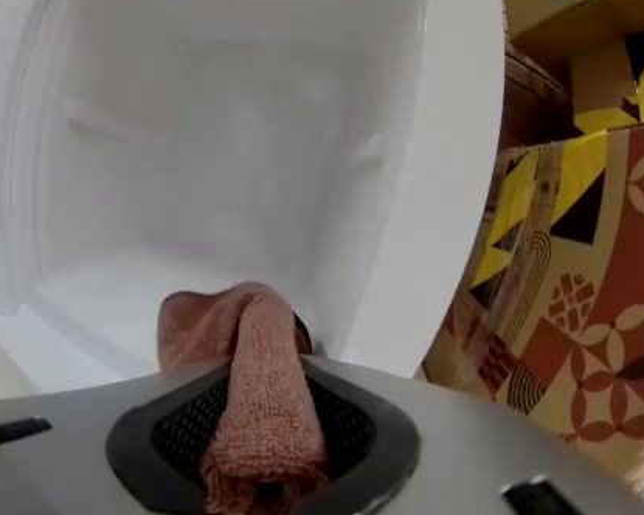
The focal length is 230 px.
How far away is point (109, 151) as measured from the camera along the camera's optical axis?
0.145 metres

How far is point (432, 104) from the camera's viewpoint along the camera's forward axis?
0.078m

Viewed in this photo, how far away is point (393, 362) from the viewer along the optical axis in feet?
0.359

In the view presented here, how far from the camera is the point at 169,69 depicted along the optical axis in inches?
6.55

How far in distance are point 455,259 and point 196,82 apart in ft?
0.947

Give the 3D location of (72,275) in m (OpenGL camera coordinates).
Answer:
(-0.212, -0.023, -0.133)

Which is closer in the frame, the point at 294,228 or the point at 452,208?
the point at 452,208

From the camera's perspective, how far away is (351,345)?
10.8cm

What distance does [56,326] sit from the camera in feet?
0.341

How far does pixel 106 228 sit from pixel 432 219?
268 millimetres

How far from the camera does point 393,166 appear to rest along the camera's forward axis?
0.300ft

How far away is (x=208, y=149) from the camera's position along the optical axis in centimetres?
22.3

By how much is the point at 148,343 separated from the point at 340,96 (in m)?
0.284

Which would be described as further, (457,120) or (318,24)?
(318,24)

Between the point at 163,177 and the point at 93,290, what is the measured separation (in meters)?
0.147

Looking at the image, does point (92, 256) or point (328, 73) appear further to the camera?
point (328, 73)

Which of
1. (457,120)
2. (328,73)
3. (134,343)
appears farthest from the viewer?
(328,73)

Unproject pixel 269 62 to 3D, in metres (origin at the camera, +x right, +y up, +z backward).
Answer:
(-0.047, 0.210, -0.198)

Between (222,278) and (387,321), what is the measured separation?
0.655 ft

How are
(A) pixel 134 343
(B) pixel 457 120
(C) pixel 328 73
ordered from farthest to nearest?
(C) pixel 328 73, (A) pixel 134 343, (B) pixel 457 120

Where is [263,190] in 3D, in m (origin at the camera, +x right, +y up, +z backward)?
(-0.064, 0.075, -0.245)

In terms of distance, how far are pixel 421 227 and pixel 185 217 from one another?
0.822ft

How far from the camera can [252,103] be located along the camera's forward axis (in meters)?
0.213
